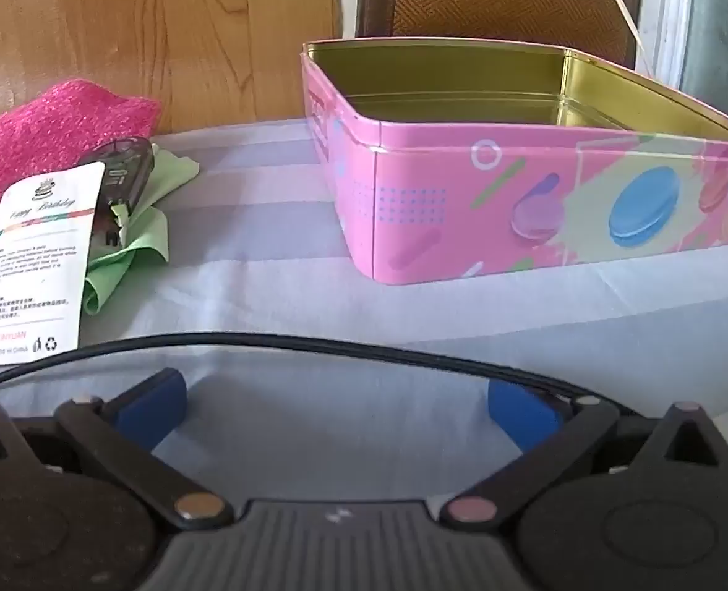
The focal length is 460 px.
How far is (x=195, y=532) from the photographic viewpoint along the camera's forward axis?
0.172ft

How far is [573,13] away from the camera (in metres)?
0.338

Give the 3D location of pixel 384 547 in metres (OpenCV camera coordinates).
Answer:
(0.003, 0.032, 0.052)

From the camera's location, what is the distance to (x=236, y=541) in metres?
0.051

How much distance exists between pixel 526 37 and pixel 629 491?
1.329ft

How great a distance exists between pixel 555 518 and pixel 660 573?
18 mm

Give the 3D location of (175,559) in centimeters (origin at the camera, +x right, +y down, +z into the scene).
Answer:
(-2.3, 3.3, 4.7)

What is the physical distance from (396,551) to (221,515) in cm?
2.4

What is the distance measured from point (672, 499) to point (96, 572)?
0.079m

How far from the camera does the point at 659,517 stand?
51 millimetres

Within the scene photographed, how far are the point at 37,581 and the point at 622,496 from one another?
0.080 metres

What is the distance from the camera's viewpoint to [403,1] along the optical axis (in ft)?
1.056

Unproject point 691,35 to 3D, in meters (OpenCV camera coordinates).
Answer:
(0.334, -0.252, 0.321)

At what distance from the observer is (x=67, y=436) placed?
71mm

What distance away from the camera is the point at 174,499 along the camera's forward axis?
0.190ft

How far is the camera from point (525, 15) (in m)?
0.337

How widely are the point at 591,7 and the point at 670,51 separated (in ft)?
0.358

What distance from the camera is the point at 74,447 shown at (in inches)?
2.76
